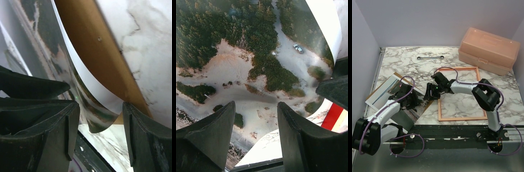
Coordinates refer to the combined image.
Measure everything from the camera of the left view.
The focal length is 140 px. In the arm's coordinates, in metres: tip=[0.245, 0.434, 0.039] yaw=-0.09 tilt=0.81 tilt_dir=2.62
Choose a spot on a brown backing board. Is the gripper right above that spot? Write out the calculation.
Brown backing board: pixel (88, 39)
Spot straight below the gripper: (104, 103)
Gap right in the image ≈ -0.033 m
Gap up in the image ≈ 0.060 m
Image right, in the arm's axes = (cos(yaw), sin(yaw)) = (cos(-0.09), sin(-0.09)) = (0.996, -0.090)
Image up, in the arm's axes = (-sin(yaw), cos(yaw)) = (0.090, 0.996)
Move = gap right × image right + gap up × image up = -0.033 × (0.996, -0.090) + 0.060 × (0.090, 0.996) = (-0.027, 0.063) m
New position = tip + move = (0.245, 0.434) + (-0.027, 0.063) = (0.218, 0.497) m
Length of the move = √((-0.027)² + 0.063²) = 0.069 m
Lined up (within 0.02 m)? 0.069 ≥ 0.02, so no
